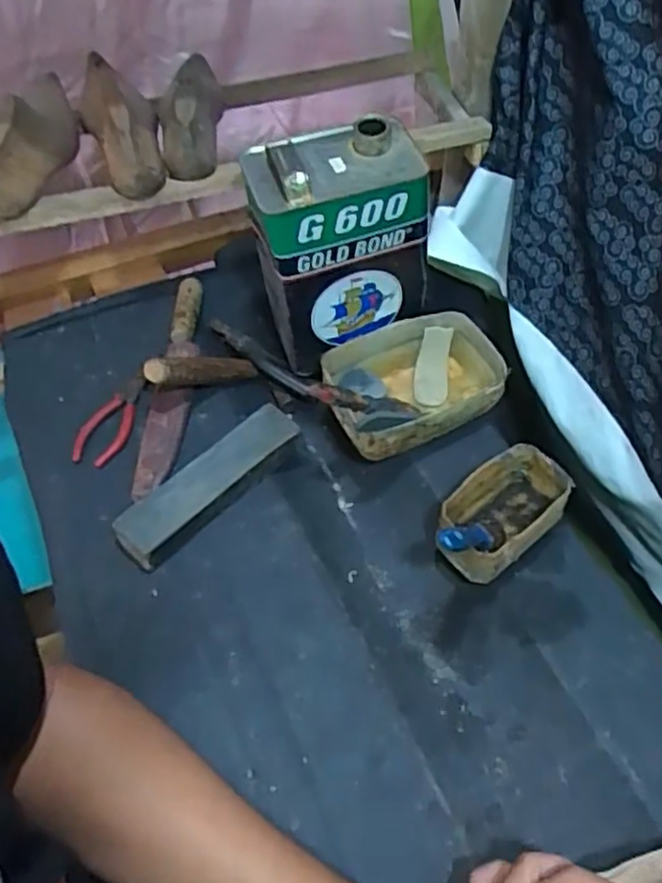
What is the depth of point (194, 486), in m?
0.682
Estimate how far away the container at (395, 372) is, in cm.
76.6
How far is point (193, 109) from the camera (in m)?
0.753
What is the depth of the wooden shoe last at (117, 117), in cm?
76.6
